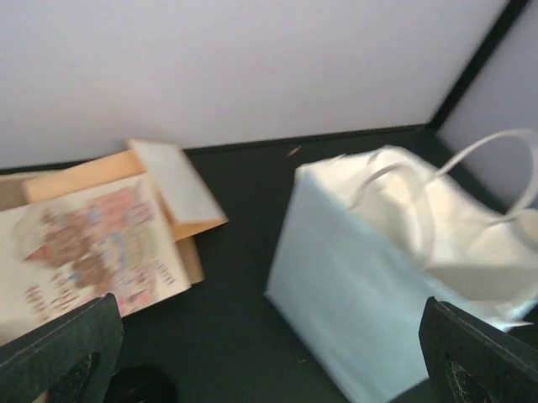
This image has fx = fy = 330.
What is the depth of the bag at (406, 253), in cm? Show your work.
Physical span ≈ 24.3 cm
Edges: (393, 147), (423, 378)
Span in the image = √((423 - 393)² + (378 - 147)²) = 233 px
Depth = focal length × physical span / span in the image = 330 × 24.3 / 233 = 34.4 cm
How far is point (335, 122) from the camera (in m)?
0.80
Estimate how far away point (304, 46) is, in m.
0.61
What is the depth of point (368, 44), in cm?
65.2
